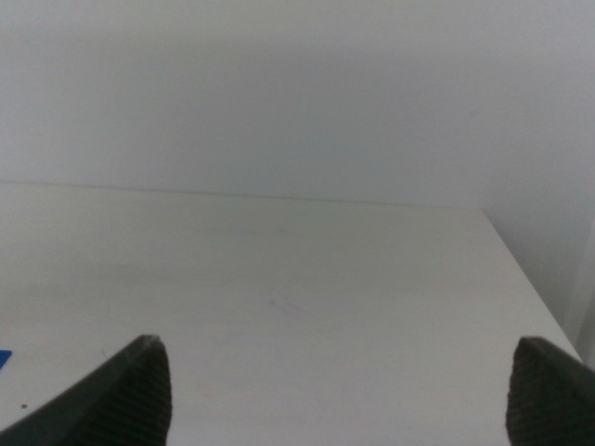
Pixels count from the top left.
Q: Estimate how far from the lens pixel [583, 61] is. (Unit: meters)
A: 0.608
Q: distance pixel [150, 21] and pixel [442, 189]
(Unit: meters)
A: 0.376
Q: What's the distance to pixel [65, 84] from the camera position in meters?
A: 0.624
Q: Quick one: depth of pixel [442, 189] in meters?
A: 0.670
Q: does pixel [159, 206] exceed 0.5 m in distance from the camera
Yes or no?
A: Yes.
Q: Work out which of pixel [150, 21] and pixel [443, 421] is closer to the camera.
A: pixel [443, 421]
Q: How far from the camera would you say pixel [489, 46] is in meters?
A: 0.601
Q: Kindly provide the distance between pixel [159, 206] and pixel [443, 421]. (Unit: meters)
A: 0.403
